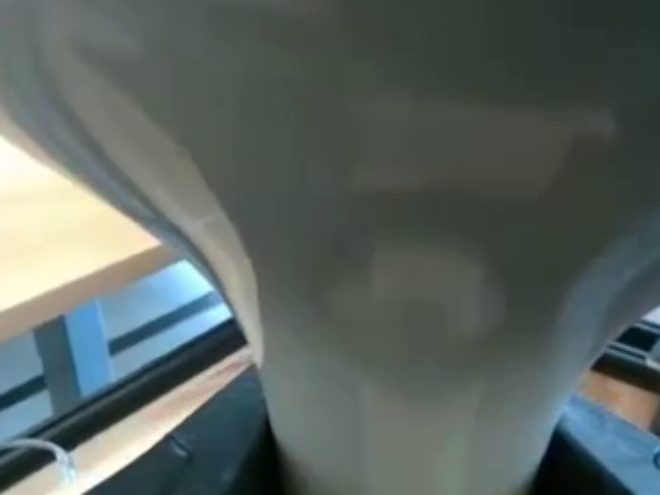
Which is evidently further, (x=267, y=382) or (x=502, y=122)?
(x=267, y=382)

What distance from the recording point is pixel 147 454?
0.070 metres

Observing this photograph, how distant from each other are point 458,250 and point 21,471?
447 millimetres

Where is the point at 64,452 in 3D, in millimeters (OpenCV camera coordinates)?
(-178, 138, 438)

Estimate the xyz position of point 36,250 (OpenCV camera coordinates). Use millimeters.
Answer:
(-268, 3, 600)

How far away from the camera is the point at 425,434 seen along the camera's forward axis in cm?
6.8

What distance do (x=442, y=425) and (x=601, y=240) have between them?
0.95 inches

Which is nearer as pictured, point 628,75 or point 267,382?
point 628,75

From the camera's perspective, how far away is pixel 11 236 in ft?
2.068

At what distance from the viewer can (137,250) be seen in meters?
0.602

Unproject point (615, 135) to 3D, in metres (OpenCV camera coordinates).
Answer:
(0.021, -0.008, 0.051)

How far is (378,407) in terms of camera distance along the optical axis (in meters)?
0.066

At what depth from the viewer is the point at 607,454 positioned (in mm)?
70

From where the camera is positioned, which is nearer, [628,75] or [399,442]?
[628,75]

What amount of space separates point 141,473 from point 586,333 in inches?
1.80

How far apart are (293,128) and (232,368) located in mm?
504

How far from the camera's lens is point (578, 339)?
0.064 meters

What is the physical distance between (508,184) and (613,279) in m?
0.016

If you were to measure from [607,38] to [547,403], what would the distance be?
0.126 ft

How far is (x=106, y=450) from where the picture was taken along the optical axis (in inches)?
17.60

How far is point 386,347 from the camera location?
6.3 cm
